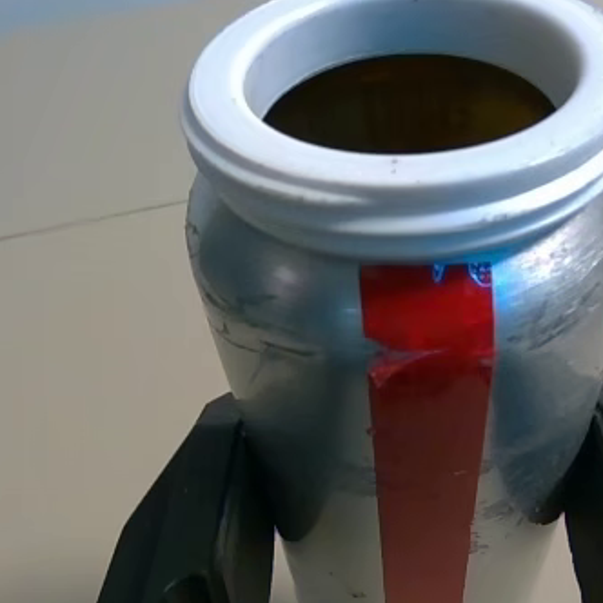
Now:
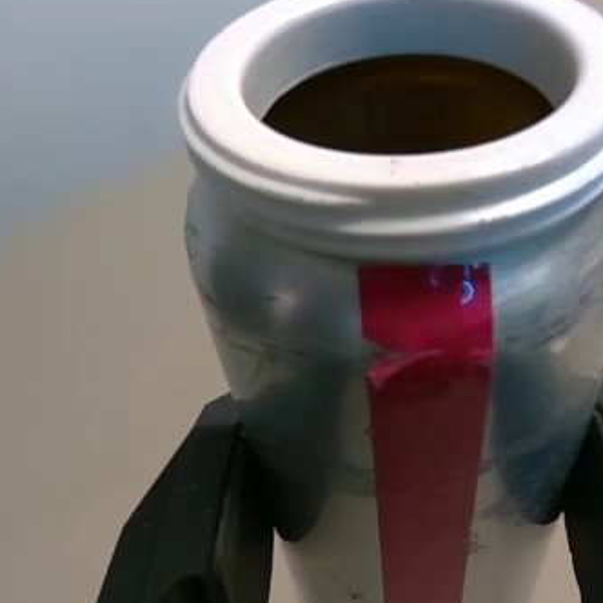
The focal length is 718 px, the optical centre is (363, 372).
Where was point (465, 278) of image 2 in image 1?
moved
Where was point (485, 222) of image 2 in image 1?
moved
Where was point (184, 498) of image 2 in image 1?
on the gripper
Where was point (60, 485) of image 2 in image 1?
hidden
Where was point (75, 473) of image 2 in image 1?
hidden
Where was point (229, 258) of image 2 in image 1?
on the gripper
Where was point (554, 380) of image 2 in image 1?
on the gripper
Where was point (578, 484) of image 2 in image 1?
on the gripper
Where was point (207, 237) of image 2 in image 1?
on the gripper
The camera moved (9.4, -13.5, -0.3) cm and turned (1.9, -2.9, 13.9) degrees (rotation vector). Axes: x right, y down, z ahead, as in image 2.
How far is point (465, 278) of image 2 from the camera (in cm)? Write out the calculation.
In image 1: it moved, so can't triangulate
Estimated depth ≈ 6.7 cm
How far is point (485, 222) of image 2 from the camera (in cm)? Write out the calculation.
In image 1: it moved, so can't triangulate
Estimated depth ≈ 6.3 cm
